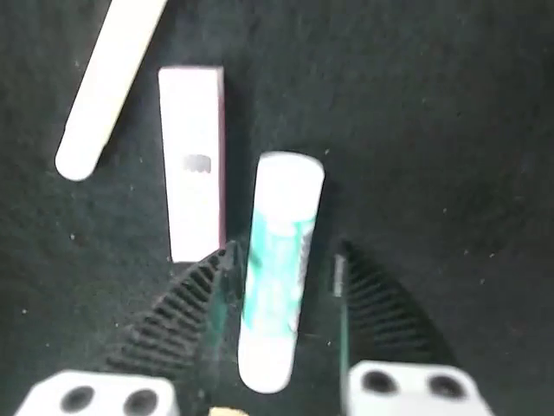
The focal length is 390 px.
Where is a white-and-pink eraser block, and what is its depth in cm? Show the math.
Location: (192, 159)
Edges: (164, 164), (223, 163)
Apparent span = sqrt((223 - 164)^2 + (164 - 163)^2) = 59 px
Actual span ≈ 1.8 cm
Distance from the camera = focal length * actual span / apparent span = 390 * 1.8 / 59 = 11.9 cm
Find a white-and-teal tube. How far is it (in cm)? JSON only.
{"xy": [277, 261], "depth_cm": 12.8}
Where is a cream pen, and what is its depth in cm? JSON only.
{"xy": [108, 87], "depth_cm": 12.0}
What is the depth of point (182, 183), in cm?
12.2
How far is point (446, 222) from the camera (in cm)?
14.2
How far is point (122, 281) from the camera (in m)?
0.154
